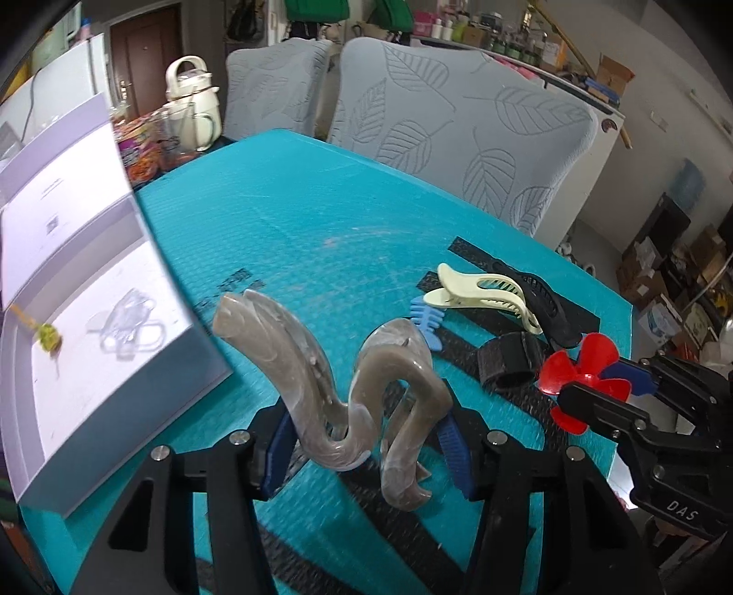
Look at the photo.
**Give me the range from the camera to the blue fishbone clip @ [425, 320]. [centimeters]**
roughly 19.4 centimeters

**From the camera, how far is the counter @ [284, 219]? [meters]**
roughly 0.260 meters

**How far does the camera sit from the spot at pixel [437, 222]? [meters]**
roughly 0.273 meters

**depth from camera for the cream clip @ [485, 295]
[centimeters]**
roughly 17.6 centimeters

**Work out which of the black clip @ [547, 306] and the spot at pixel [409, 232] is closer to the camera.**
the black clip @ [547, 306]

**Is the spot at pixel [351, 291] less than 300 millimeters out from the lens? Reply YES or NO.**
YES

